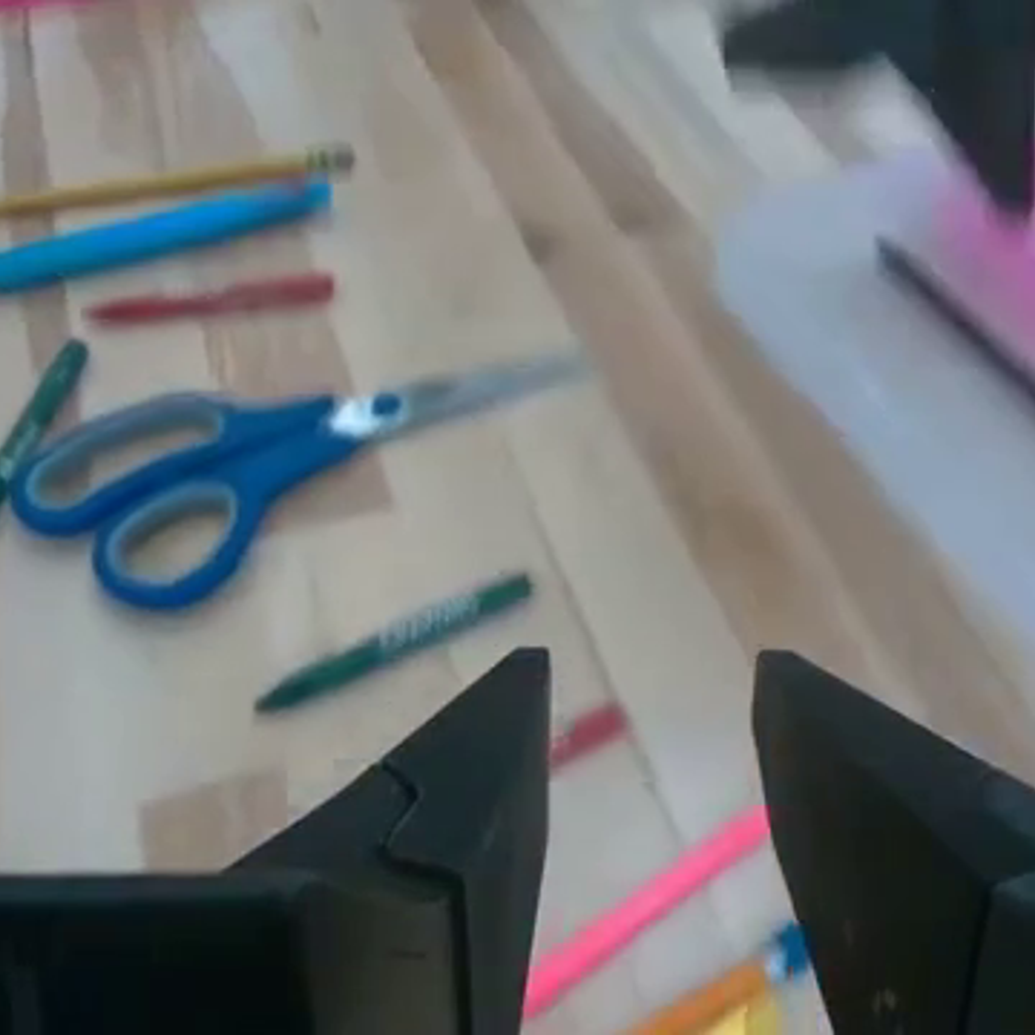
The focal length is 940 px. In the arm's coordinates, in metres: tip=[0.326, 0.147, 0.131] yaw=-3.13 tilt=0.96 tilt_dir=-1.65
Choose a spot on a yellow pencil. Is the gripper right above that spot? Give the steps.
Yellow pencil: pixel (329, 159)
Spot straight below the gripper: (528, 937)
Gap right in the picture ≈ -0.095 m
Gap up in the picture ≈ 0.316 m
Picture right, in the arm's axes = (cos(yaw), sin(yaw)) = (cos(-3.13), sin(-3.13)) = (-1.000, -0.012)
Picture up, in the arm's axes = (-sin(yaw), cos(yaw)) = (0.012, -1.000)
Move = gap right × picture right + gap up × picture up = -0.095 × (-1.000, -0.012) + 0.316 × (0.012, -1.000) = (0.099, -0.315) m
Target = tip + move = (0.326, 0.147) + (0.099, -0.315) = (0.425, -0.168) m
Length of the move = √(0.099² + (-0.315)²) = 0.330 m
Lined up (within 0.02 m)? 0.330 ≥ 0.02, so no
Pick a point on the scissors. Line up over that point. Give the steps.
Scissors: pixel (286, 441)
Spot straight below the gripper: (528, 937)
Gap right in the picture ≈ -0.084 m
Gap up in the picture ≈ 0.148 m
Picture right, in the arm's axes = (cos(yaw), sin(yaw)) = (cos(-3.13), sin(-3.13)) = (-1.000, -0.012)
Picture up, in the arm's axes = (-sin(yaw), cos(yaw)) = (0.012, -1.000)
Move = gap right × picture right + gap up × picture up = -0.084 × (-1.000, -0.012) + 0.148 × (0.012, -1.000) = (0.086, -0.147) m
Target = tip + move = (0.326, 0.147) + (0.086, -0.147) = (0.412, 0.000) m
Length of the move = √(0.086² + (-0.147)²) = 0.170 m
Lined up before moving (within 0.02 m)? 0.170 ≥ 0.02, so no
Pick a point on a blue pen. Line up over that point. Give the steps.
Blue pen: pixel (81, 254)
Spot straight below the gripper: (528, 937)
Gap right in the picture ≈ -0.172 m
Gap up in the picture ≈ 0.228 m
Picture right, in the arm's axes = (cos(yaw), sin(yaw)) = (cos(-3.13), sin(-3.13)) = (-1.000, -0.012)
Picture up, in the arm's axes = (-sin(yaw), cos(yaw)) = (0.012, -1.000)
Move = gap right × picture right + gap up × picture up = -0.172 × (-1.000, -0.012) + 0.228 × (0.012, -1.000) = (0.175, -0.226) m
Target = tip + move = (0.326, 0.147) + (0.175, -0.226) = (0.501, -0.079) m
Length of the move = √(0.175² + (-0.226)²) = 0.286 m
Lined up before moving (within 0.02 m)? 0.286 ≥ 0.02, so no
